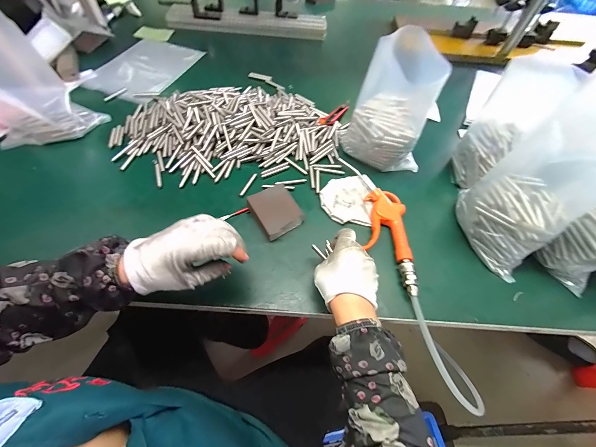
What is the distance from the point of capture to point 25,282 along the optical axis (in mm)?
261

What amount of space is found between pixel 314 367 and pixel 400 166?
1.420 feet

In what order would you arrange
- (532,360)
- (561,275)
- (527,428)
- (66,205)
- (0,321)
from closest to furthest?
(0,321) → (561,275) → (66,205) → (527,428) → (532,360)

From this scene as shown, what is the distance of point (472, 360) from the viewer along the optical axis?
3.693 ft

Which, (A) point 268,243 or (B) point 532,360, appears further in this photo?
(B) point 532,360

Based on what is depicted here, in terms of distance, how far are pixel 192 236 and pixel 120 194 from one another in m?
0.299

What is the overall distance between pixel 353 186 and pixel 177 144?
0.358m

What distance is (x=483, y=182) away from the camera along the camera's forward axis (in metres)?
0.412

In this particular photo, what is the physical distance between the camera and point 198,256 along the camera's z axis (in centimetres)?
27.4

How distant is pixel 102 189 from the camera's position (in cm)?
49.2

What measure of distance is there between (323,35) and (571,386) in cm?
161.0

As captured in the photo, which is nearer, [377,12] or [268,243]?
[268,243]

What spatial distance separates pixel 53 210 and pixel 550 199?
2.652 feet

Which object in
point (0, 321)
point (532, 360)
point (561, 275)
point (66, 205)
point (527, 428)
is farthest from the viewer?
point (532, 360)

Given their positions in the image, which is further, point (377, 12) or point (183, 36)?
point (377, 12)

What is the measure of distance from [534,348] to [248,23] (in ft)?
5.275

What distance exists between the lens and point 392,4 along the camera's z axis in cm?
106.6

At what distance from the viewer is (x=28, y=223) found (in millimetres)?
459

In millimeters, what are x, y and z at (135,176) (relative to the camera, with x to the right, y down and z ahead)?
(-306, -88, 499)

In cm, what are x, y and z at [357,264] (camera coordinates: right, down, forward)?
(7.5, 5.1, 33.7)

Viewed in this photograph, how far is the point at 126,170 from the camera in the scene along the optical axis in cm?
50.4

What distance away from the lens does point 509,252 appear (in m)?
0.394

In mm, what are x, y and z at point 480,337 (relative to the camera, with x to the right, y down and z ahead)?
(782, 490, 1138)
